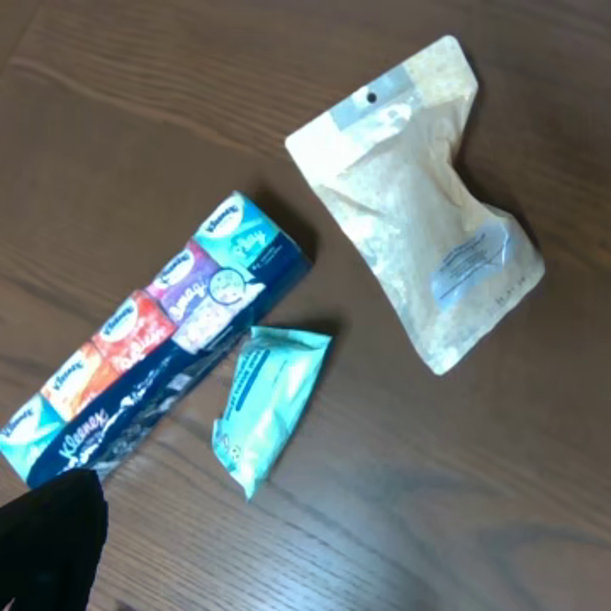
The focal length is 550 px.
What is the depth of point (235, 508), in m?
0.430
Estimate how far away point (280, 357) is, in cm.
39.6
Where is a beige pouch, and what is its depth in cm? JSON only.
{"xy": [448, 252], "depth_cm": 39.6}
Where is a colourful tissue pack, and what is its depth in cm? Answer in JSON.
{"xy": [180, 321], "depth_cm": 40.2}
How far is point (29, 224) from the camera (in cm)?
51.0
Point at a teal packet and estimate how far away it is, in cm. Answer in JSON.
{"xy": [282, 355], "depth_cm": 39.6}
